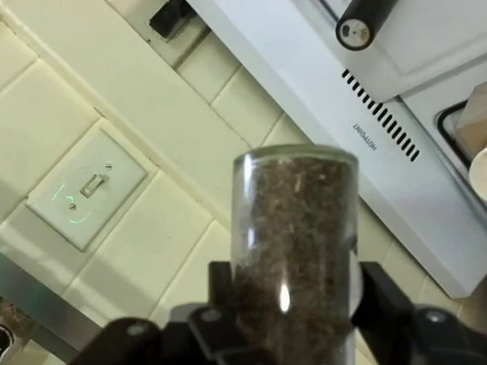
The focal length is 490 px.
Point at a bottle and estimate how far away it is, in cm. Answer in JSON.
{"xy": [295, 246], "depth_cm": 14.6}
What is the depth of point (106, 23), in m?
0.526
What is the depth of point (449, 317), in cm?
12.5
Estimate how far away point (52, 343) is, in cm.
43.9
